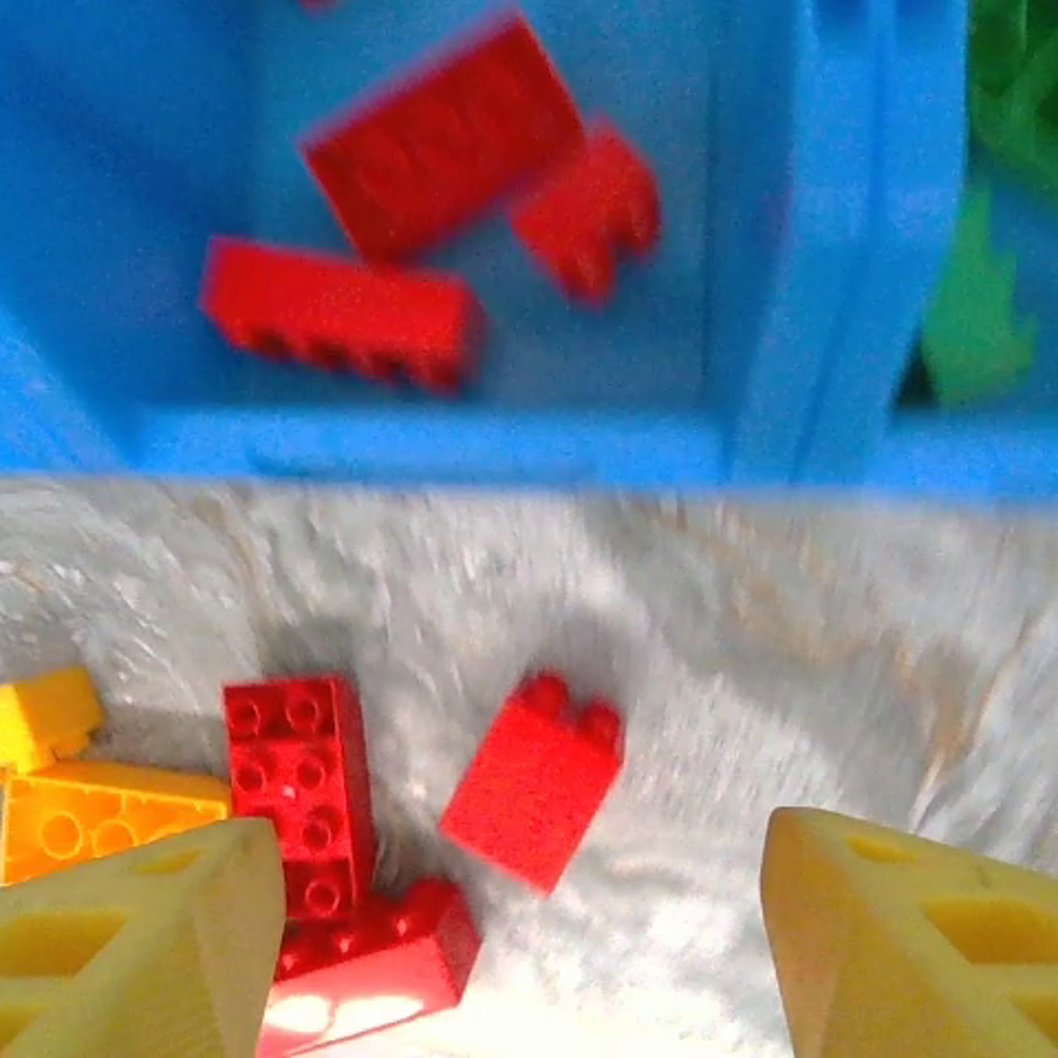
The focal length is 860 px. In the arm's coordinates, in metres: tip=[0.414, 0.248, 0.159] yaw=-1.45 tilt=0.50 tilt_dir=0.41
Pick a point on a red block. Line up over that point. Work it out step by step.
Red block: pixel (538, 781)
Spot straight below the gripper: (601, 679)
Gap right in the image ≈ -0.013 m
Gap up in the image ≈ -0.020 m
Image right, in the arm's axes = (cos(yaw), sin(yaw)) = (cos(-1.45), sin(-1.45)) = (0.121, -0.993)
Image up, in the arm's axes = (-sin(yaw), cos(yaw)) = (0.993, 0.121)
Move = gap right · image right + gap up · image up = -0.013 · (0.121, -0.993) + (-0.020) · (0.993, 0.121) = (-0.021, 0.010) m
Target = tip + move = (0.414, 0.248) + (-0.021, 0.010) = (0.393, 0.258) m
Length of the move = √((-0.021)² + 0.010²) = 0.023 m
Lined up before the move (within 0.02 m)? 0.023 ≥ 0.02, so no
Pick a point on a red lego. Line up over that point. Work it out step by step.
Red lego: pixel (591, 214)
Spot straight below the gripper: (601, 679)
Gap right in the image ≈ 0.002 m
Gap up in the image ≈ 0.112 m
Image right, in the arm's axes = (cos(yaw), sin(yaw)) = (cos(-1.45), sin(-1.45)) = (0.121, -0.993)
Image up, in the arm's axes = (-sin(yaw), cos(yaw)) = (0.993, 0.121)
Move = gap right · image right + gap up · image up = 0.002 · (0.121, -0.993) + 0.112 · (0.993, 0.121) = (0.111, 0.012) m
Target = tip + move = (0.414, 0.248) + (0.111, 0.012) = (0.525, 0.260) m
Length of the move = √(0.111² + 0.012²) = 0.112 m
Lined up before the move (within 0.02 m)? 0.112 ≥ 0.02, so no
